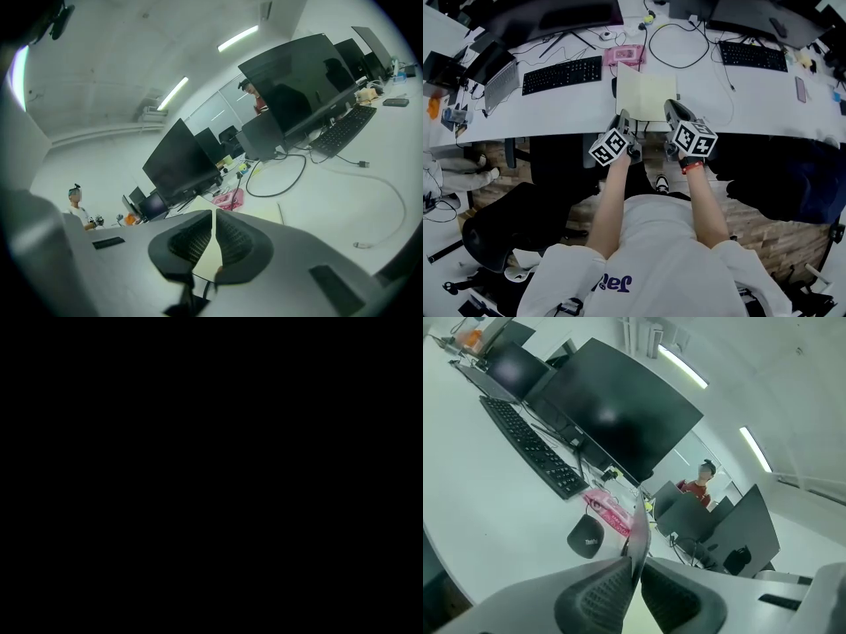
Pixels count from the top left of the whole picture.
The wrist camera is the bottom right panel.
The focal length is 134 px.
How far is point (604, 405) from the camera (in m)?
0.460
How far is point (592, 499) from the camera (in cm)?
34.4
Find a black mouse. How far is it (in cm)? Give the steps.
Position in the image: (587, 536)
Edge pixels: (574, 527), (600, 547)
Span in pixels = √((600 - 574)² + (547 - 527)²) = 33 px
Actual span ≈ 5.3 cm
Distance = focal length · actual span / span in pixels = 134 · 5.3 / 33 = 21.5 cm
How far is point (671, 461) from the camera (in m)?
3.297
